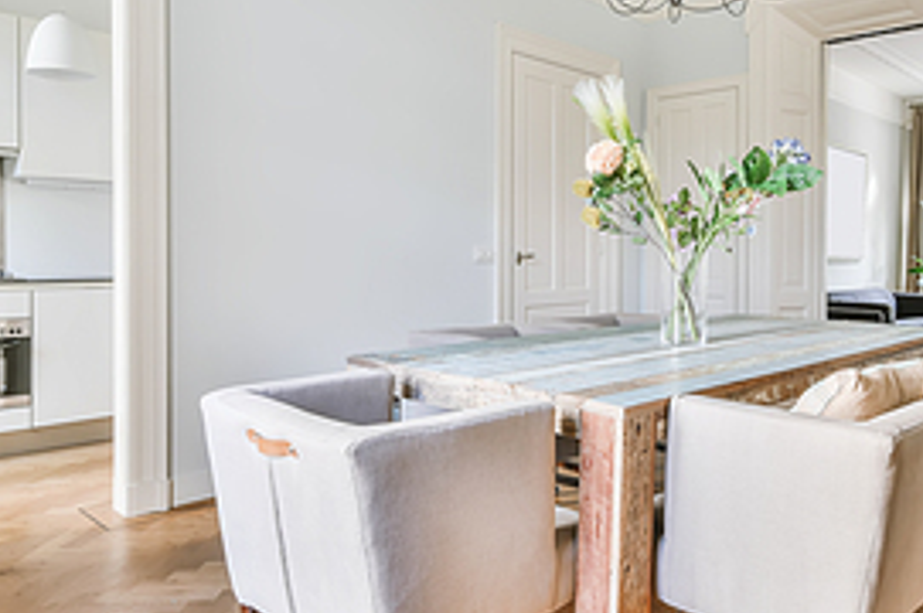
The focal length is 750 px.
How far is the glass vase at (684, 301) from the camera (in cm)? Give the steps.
Endpoints: (688, 259), (687, 346)
Physical size ≈ 25.7 cm
Size in the image = √((688 - 687)² + (346 - 259)²) = 87 px
Depth = focal length × physical size / size in the image = 750 × 25.7 / 87 = 221.6 cm
